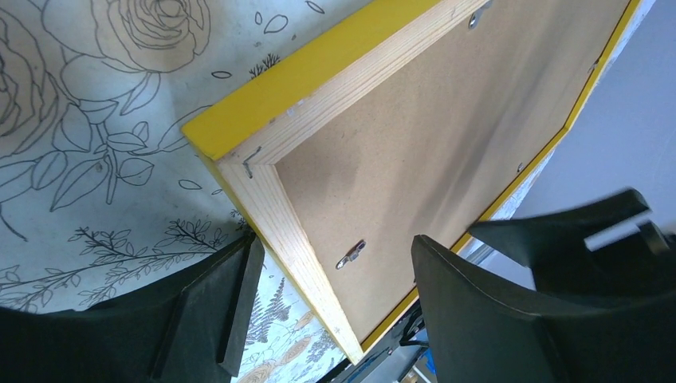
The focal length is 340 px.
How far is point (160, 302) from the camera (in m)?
0.07
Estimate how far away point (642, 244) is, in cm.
23.7
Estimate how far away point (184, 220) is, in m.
0.12
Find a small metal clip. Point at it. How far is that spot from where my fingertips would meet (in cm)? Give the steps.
Where the fingertips would meet: pixel (334, 238), depth ~ 14.9 cm
Small metal clip: pixel (353, 254), depth ~ 21.0 cm
Ahead = object depth - fingertip depth = 21.0 - 14.9 = 6.1 cm
Right of the fingertips ~ 1.1 cm
Down from the fingertips ~ 1.8 cm
Total distance = sqrt(ahead**2 + right**2 + down**2) = sqrt(6.1**2 + 1.1**2 + 1.8**2) = 6.5 cm
